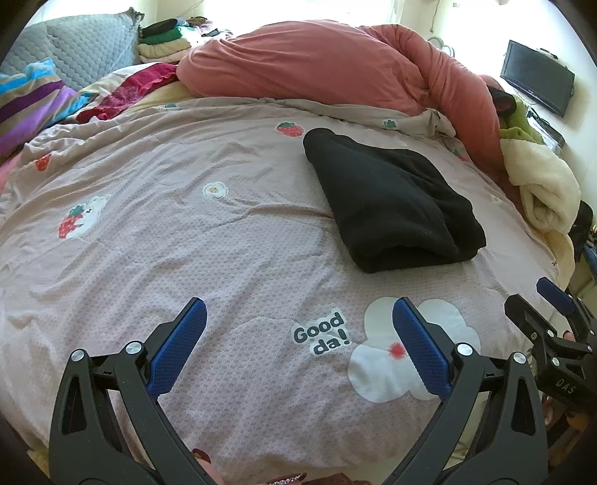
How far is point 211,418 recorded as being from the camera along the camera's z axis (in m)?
0.110

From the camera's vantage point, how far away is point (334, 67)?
44.9 cm

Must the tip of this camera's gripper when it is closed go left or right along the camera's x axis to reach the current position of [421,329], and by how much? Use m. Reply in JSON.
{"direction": "right", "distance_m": 0.052}

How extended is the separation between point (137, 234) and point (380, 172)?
11.48 inches

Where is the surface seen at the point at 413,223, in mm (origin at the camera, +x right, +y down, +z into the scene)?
(113, -14, 204)

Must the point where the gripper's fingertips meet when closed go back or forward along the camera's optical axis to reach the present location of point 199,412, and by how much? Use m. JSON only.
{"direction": "back", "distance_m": 0.019}

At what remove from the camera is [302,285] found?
201 mm

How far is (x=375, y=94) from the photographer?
492 mm

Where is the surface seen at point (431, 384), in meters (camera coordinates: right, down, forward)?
(0.051, 0.055, 0.063)

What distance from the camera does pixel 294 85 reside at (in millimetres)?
486

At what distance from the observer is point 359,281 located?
21.3cm

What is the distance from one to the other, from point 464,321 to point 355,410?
0.149 meters

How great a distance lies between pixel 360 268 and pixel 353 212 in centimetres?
5.6

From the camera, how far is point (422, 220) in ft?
0.688

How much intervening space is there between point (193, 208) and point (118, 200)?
12.0 centimetres

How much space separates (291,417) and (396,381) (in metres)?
0.086

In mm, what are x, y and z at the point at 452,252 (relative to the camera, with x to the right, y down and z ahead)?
(178, 16, 221)

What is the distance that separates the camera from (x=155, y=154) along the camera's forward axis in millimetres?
324

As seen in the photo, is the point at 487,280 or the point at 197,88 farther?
the point at 197,88

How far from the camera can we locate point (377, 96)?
19.46 inches

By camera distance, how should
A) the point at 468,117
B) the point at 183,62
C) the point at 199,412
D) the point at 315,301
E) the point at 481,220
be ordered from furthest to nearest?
the point at 183,62 → the point at 468,117 → the point at 481,220 → the point at 315,301 → the point at 199,412

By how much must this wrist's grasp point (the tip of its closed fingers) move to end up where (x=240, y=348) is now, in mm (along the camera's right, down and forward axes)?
(-42, 46, 21)

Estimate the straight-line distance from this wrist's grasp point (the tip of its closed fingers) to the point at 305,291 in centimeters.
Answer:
6.7

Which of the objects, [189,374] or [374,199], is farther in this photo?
[374,199]

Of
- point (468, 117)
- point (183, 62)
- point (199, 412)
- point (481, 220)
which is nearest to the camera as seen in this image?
point (199, 412)

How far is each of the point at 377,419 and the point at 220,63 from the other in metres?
0.743
